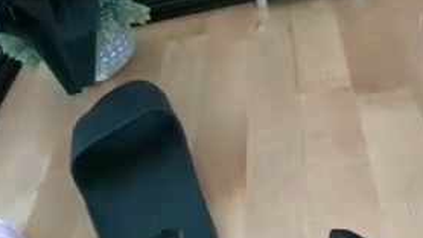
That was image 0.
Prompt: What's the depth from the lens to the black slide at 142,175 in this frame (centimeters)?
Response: 37.5 centimetres.

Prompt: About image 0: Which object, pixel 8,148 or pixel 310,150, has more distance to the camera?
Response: Pixel 8,148.

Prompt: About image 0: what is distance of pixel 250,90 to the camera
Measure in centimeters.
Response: 46.5 centimetres.

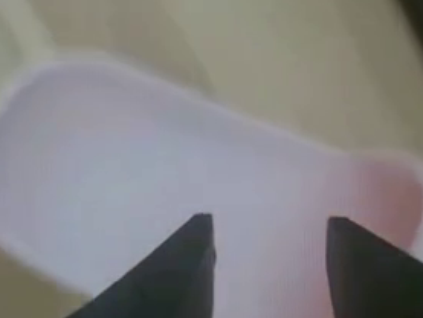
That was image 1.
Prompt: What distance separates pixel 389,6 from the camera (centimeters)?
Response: 22.4 centimetres.

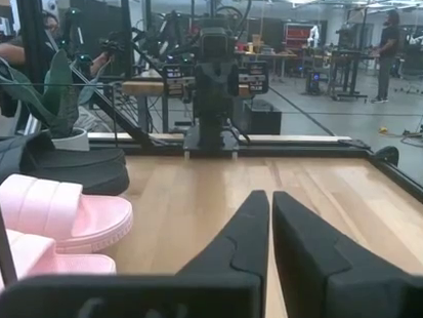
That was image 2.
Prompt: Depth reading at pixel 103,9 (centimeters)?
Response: 251.3 centimetres.

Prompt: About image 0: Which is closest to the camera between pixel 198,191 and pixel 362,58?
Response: Pixel 198,191.

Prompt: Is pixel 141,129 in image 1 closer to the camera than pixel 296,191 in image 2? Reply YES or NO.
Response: YES.

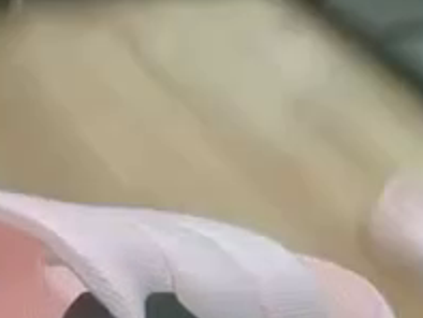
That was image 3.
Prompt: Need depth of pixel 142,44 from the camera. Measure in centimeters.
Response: 61.1 centimetres.

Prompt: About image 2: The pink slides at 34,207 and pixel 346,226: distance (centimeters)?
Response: 40.1 centimetres.

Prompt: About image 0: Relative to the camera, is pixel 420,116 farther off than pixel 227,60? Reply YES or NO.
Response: NO.

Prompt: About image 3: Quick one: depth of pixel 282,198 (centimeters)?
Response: 50.8 centimetres.

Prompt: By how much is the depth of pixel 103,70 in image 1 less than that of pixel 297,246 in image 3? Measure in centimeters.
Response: 28.4 centimetres.

